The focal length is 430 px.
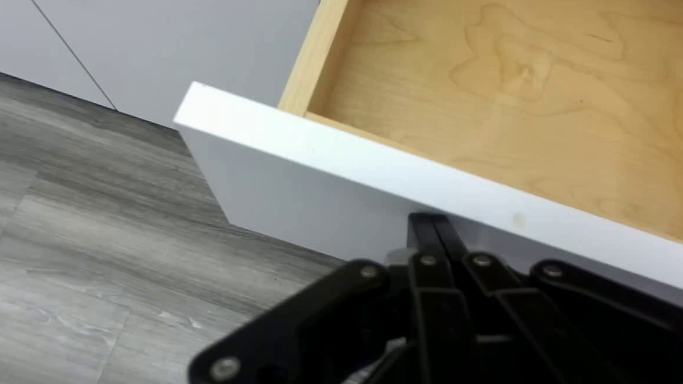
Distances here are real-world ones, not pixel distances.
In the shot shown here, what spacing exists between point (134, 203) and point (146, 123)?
0.188 m

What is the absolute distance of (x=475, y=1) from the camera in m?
0.328

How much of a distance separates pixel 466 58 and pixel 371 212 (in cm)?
18.8

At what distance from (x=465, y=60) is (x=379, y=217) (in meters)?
0.184

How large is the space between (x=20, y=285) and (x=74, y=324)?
5.17 inches

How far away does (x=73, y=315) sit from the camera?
2.767 feet

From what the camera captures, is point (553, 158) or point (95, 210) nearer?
point (553, 158)

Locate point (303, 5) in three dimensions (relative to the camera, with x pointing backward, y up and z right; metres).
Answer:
(-0.451, 0.195, -0.039)

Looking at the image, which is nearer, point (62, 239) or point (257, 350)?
point (257, 350)

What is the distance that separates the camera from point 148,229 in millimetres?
907

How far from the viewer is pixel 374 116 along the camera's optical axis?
0.290 meters

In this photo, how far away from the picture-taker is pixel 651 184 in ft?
0.973

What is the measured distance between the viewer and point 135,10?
1.792ft

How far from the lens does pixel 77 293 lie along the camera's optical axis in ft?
2.805

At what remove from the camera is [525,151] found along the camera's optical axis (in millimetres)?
294

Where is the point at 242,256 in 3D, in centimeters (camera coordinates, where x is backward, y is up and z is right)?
(-91.5, -13.8, -21.0)

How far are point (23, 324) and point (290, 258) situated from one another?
0.515m

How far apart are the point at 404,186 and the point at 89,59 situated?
2.412 ft

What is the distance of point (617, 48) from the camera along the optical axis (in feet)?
1.079

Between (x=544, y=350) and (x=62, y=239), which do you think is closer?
(x=544, y=350)

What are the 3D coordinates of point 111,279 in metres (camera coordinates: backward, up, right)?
(-0.870, -0.176, -0.459)

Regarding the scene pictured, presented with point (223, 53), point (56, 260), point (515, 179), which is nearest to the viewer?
point (515, 179)

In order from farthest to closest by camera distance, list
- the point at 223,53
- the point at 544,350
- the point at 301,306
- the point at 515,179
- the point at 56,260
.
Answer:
the point at 56,260, the point at 223,53, the point at 515,179, the point at 301,306, the point at 544,350
